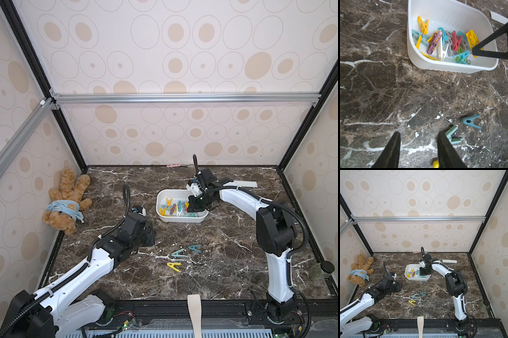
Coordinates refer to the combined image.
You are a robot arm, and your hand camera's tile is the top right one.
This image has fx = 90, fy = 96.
**How far would the fingers have to move in a straight line to touch the teal clothespin near (451, 131)? Reply in plain English.**
Straight-line range from the fingertips to the teal clothespin near (451, 131): 6.1 inches.

